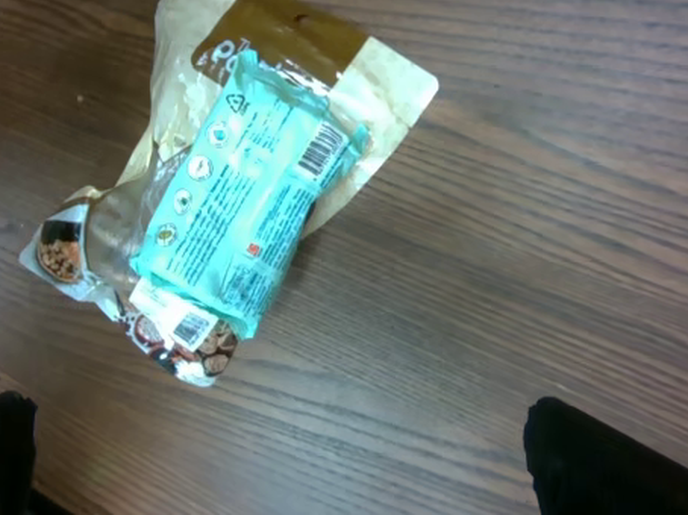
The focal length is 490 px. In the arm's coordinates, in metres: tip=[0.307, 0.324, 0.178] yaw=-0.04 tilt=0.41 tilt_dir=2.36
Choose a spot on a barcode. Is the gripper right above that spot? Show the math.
Barcode: pixel (328, 143)
Going straight down, the gripper lands at: (396, 255)
Gap right in the image: about -0.031 m
Gap up in the image: about 0.059 m
Image right, in the arm's axes = (cos(yaw), sin(yaw)) = (cos(-0.04), sin(-0.04)) = (0.999, -0.040)
Image up, in the arm's axes = (-sin(yaw), cos(yaw)) = (0.040, 0.999)
Move = gap right * image right + gap up * image up = -0.031 * (0.999, -0.040) + 0.059 * (0.040, 0.999) = (-0.029, 0.060) m
Goal = tip + move = (0.307, 0.324) + (-0.029, 0.060) = (0.278, 0.384) m
Length of the move = sqrt((-0.029)^2 + 0.060^2) = 0.067 m
Lined up (within 0.02 m)? 0.067 >= 0.02, so no
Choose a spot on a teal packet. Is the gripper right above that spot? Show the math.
Teal packet: pixel (273, 152)
Going straight down, the gripper lands at: (396, 255)
Gap right in the image: about -0.057 m
Gap up in the image: about 0.054 m
Image right, in the arm's axes = (cos(yaw), sin(yaw)) = (cos(-0.04), sin(-0.04)) = (0.999, -0.040)
Image up, in the arm's axes = (-sin(yaw), cos(yaw)) = (0.040, 0.999)
Move = gap right * image right + gap up * image up = -0.057 * (0.999, -0.040) + 0.054 * (0.040, 0.999) = (-0.055, 0.056) m
Goal = tip + move = (0.307, 0.324) + (-0.055, 0.056) = (0.252, 0.380) m
Length of the move = sqrt((-0.055)^2 + 0.056^2) = 0.078 m
Lined up (within 0.02 m)? 0.078 >= 0.02, so no
